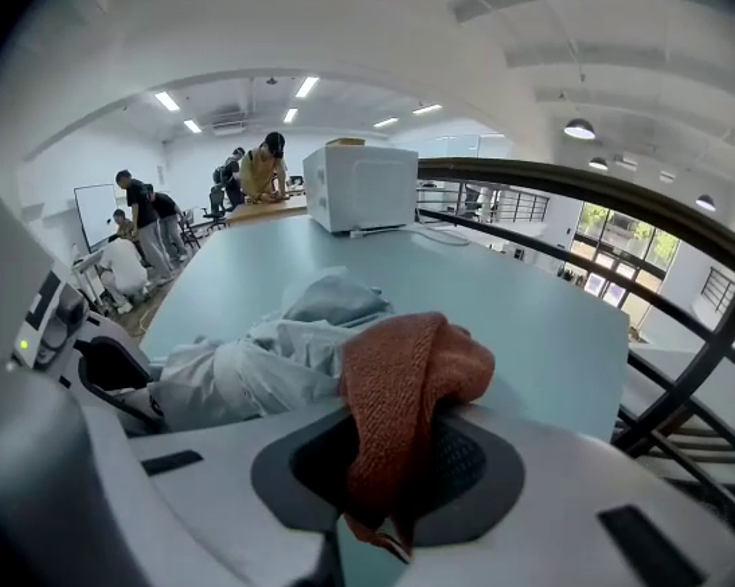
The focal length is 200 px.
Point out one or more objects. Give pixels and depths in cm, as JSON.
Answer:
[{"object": "rust-red knitted cloth", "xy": [414, 366], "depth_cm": 8.3}]

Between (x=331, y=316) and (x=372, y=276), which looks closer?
(x=331, y=316)

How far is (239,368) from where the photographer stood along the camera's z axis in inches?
4.98

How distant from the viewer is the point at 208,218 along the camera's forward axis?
414.1cm

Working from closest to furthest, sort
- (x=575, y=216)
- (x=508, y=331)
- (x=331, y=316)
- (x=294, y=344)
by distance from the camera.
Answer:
(x=294, y=344) < (x=331, y=316) < (x=508, y=331) < (x=575, y=216)

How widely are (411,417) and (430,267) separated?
14.32 inches

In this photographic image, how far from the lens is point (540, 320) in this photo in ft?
0.806

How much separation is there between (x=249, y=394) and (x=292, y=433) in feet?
0.260

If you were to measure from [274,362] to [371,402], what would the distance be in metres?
0.076

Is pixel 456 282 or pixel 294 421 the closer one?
pixel 294 421

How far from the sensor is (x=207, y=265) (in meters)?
0.471

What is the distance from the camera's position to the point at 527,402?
0.147 metres

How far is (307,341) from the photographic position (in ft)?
0.426

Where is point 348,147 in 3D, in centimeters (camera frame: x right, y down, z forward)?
(-5.7, -38.3, 47.2)

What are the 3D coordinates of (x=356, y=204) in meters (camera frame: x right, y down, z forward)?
(-0.034, -0.254, 0.560)

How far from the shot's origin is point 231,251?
0.545 metres

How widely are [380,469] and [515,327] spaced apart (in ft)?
0.875

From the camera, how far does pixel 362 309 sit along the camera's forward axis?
0.161 m
